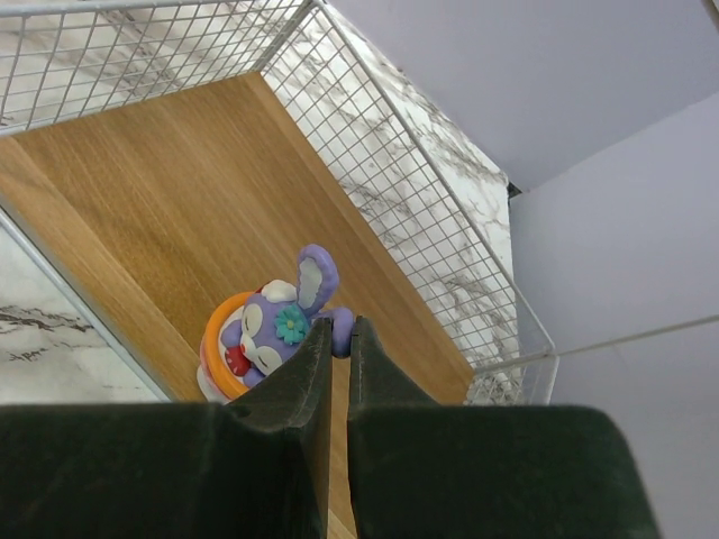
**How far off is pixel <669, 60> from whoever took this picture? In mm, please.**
454

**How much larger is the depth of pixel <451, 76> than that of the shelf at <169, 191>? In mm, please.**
268

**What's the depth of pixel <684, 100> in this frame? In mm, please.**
487

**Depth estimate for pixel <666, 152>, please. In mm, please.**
491

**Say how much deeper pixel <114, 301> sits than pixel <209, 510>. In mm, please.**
164

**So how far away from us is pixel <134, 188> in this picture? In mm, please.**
221

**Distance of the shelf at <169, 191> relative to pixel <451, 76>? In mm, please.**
382

